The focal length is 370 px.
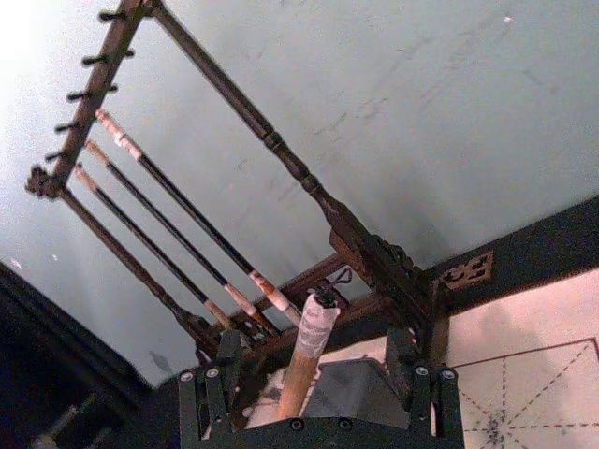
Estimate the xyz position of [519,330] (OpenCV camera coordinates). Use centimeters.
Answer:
(14.6, 7.0, 24.0)

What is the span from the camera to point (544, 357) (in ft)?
0.700

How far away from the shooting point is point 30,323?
0.858 m

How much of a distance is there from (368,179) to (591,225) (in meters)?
0.184

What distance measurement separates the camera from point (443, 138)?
1.051 ft

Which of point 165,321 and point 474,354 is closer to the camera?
point 474,354

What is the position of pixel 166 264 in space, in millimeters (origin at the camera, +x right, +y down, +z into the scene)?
(-130, 39, 365)

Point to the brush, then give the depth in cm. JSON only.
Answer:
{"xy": [304, 359], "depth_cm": 17.0}

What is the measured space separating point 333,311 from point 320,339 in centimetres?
1.6

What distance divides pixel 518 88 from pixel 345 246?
0.178 m

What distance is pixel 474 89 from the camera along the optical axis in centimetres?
29.0

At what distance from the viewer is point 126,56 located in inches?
11.50

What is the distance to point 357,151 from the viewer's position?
0.359m

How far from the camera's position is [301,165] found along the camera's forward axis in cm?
26.3

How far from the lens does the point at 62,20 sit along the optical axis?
419mm

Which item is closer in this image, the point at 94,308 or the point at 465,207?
the point at 465,207

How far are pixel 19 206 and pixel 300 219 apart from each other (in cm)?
60.1

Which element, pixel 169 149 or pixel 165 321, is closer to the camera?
pixel 169 149
